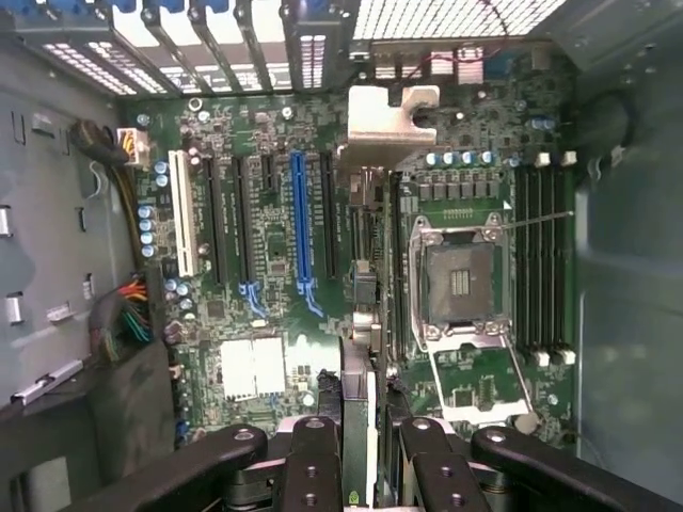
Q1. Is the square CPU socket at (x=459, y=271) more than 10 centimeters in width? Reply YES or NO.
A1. NO

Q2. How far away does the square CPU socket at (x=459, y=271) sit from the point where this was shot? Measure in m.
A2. About 0.315 meters from the camera.

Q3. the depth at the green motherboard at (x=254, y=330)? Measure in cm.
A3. Around 30.8 centimeters.

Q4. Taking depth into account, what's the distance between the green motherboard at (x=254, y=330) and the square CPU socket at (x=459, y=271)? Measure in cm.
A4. About 15.8 centimeters, straight-line.

